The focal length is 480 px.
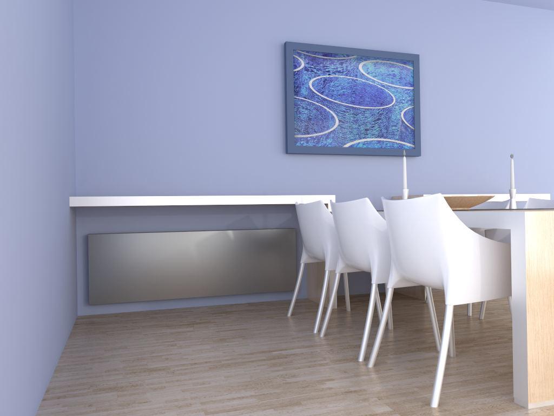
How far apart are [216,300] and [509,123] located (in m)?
3.26

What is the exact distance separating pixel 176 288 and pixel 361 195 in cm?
173

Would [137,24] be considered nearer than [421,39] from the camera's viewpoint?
Yes

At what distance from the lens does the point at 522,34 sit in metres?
4.71

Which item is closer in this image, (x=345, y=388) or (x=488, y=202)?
(x=345, y=388)

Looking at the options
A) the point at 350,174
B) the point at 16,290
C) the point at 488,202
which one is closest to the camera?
the point at 16,290

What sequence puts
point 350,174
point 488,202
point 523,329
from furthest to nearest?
point 350,174 → point 488,202 → point 523,329

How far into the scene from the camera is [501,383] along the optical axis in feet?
6.58

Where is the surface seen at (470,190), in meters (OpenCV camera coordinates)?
(1.81, -0.16, 4.50)

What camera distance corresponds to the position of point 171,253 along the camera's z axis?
3.57 meters

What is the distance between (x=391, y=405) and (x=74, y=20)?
3262 mm

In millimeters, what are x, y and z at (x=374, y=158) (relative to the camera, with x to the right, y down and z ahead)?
(848, -432, 4190)

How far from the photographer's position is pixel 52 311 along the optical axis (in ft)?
7.24

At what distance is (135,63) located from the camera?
358cm

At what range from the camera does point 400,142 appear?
420cm

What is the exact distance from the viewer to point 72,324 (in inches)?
121

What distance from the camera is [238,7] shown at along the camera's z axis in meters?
3.82

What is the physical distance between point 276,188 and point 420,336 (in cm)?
168

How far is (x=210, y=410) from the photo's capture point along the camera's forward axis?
1.78 m

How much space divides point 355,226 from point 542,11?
3.84m

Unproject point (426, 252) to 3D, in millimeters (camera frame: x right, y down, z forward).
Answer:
(596, 176, 1918)

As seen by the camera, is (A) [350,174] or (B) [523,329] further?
(A) [350,174]

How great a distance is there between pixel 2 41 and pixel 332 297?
6.75 feet
